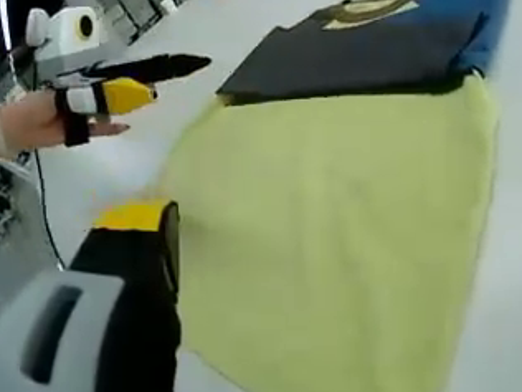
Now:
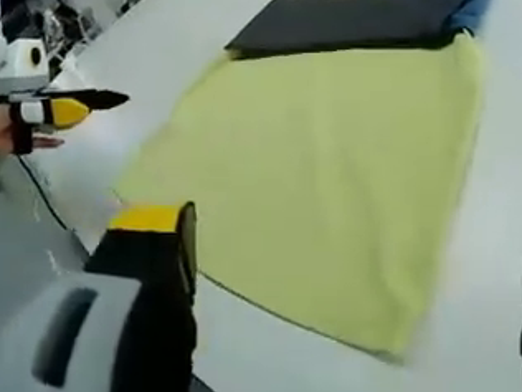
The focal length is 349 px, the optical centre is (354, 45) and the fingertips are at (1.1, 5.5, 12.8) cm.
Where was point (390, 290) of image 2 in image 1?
[381, 385]
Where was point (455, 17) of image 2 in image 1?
[463, 55]
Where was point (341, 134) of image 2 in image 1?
[340, 201]
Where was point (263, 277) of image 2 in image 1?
[251, 359]
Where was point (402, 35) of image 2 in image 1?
[405, 76]
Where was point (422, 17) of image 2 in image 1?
[426, 52]
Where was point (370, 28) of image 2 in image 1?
[371, 67]
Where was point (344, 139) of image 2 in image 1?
[344, 202]
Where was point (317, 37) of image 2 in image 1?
[315, 79]
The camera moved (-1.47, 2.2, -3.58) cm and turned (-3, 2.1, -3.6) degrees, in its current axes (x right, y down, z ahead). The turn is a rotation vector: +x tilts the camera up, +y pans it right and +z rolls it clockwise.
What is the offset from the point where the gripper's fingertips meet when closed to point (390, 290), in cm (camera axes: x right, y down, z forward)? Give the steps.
In image 1: (381, 385)
Lens distortion: too large to triangulate
Estimated depth ≈ 14.1 cm
Right of the camera ≈ 1.8 cm
Down from the camera ≈ 12.1 cm
Offset = (right, down, depth) - fingertips = (1.8, 12.1, 14.1) - (1.1, 5.5, 12.8) = (0.7, 6.6, 1.3) cm
If I closed now, would that point be between the fingertips? no
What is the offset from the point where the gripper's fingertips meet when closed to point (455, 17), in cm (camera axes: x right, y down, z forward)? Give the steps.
In image 1: (463, 55)
Lens distortion: too large to triangulate
Estimated depth ≈ 29.9 cm
Right of the camera ≈ 8.8 cm
Down from the camera ≈ -2.5 cm
Offset = (right, down, depth) - fingertips = (8.8, -2.5, 29.9) - (1.1, 5.5, 12.8) = (7.7, -8.0, 17.1) cm
If I closed now, would that point be between the fingertips? no
